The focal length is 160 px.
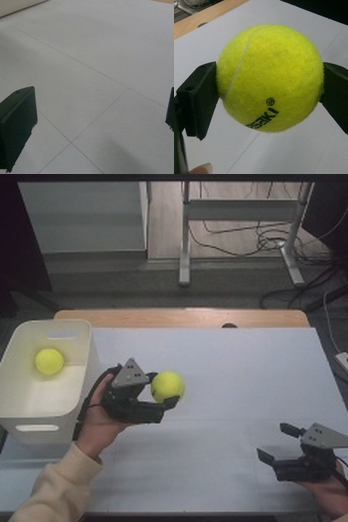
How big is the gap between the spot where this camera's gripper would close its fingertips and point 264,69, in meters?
0.026

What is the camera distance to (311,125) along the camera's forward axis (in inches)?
10.16

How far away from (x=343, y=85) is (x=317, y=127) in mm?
190

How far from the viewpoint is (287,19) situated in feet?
1.533

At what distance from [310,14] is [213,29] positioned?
1.011ft

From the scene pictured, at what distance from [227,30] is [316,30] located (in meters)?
0.246

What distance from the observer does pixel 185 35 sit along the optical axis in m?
0.384

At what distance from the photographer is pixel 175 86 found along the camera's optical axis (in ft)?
0.938

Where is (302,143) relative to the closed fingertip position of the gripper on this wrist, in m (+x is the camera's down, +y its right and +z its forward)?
(0.091, 0.060, 0.131)

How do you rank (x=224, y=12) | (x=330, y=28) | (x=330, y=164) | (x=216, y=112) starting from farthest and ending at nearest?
(x=224, y=12) > (x=330, y=28) > (x=216, y=112) > (x=330, y=164)

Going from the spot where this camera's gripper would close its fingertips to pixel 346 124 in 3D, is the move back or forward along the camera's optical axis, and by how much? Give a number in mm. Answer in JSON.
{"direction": "back", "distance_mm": 24}

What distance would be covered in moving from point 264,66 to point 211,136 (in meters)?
0.191

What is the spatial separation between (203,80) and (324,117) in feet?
0.786

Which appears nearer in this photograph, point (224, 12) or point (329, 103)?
point (329, 103)

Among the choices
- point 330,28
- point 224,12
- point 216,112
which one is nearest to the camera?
point 216,112

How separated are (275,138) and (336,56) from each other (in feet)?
0.835

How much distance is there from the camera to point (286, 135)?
24.5cm

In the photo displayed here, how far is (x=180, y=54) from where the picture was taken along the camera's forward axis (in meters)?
0.340

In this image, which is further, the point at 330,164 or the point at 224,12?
the point at 224,12

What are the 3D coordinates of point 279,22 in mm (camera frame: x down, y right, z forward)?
(-184, 53, 452)

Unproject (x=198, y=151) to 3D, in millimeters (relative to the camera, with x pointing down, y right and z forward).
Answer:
(92, -89, 220)

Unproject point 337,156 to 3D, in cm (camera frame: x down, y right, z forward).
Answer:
(10.2, 11.2, 23.1)

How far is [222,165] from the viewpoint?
0.212 metres

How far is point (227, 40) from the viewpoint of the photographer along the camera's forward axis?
38.3 cm

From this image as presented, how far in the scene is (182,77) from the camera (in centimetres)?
30.1

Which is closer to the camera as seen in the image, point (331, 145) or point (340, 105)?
point (340, 105)

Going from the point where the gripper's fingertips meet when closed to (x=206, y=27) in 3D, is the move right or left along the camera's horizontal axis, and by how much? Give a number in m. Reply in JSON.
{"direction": "left", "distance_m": 0.148}
